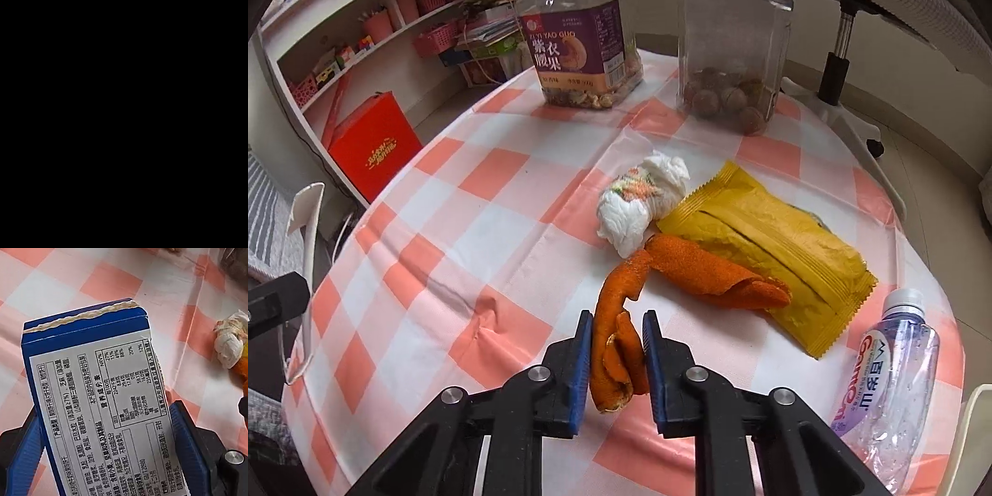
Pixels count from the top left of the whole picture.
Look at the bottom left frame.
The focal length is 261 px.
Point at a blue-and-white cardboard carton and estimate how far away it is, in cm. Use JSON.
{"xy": [104, 423], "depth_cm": 10.4}
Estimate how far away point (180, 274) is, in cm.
32.5
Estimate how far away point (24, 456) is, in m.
0.083
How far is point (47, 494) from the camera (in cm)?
17.3
